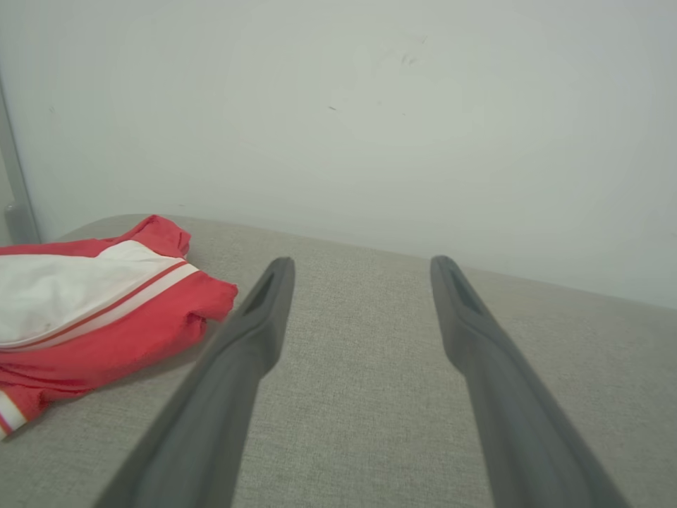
I want to know how far the garment located at (x=67, y=310) is from pixel (x=49, y=191). Reply in plain English.
Roughly 0.684 m.
Where along the depth axis is the garment located at (x=67, y=310), counting from the camera? Reply in plain English.
Around 0.254 m.
Along the viewing direction, how far away is pixel (x=551, y=466)? Reply in plain English.
Pixel (x=551, y=466) sits about 0.050 m away.
does the camera sit more than 0.7 m from pixel (x=351, y=371)
no
depth of pixel (x=578, y=295)
Reply in plain English.
Approximately 0.446 m.
Distance of pixel (x=496, y=357) from the lens? Reply in plain English.
Pixel (x=496, y=357) sits about 0.068 m away.
What's the 3D distance pixel (x=661, y=33) to pixel (x=496, y=357)? Reply in plain English.
Around 0.678 m.
